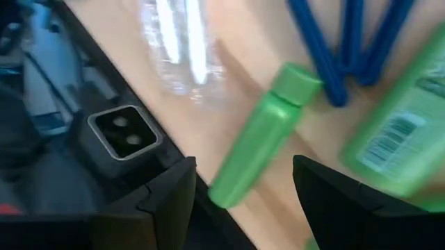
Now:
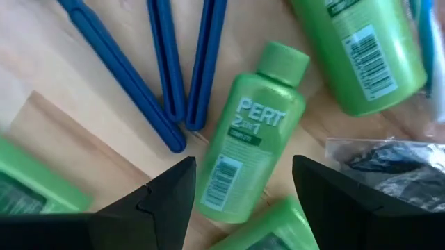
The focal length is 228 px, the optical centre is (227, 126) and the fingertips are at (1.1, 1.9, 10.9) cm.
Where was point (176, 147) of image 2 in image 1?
[337, 102]
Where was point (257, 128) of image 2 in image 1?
out of view
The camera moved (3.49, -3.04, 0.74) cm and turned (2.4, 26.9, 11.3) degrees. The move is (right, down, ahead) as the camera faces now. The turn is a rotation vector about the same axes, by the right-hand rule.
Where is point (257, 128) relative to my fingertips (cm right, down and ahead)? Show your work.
In image 1: out of view, so can't triangulate
Depth ≈ 9.1 cm
Right of the camera = (x − centre x) × depth ÷ focal length = (257 − 227) × 9.1 ÷ 228 = 1.2 cm
Down from the camera = (y − centre y) × depth ÷ focal length = (128 − 126) × 9.1 ÷ 228 = 0.1 cm
From the fingertips = (right, down, depth) − fingertips = (1.2, 0.1, 9.1) − (1.1, 1.9, 10.9) = (0.1, -1.8, -1.8) cm
Between the fingers? no
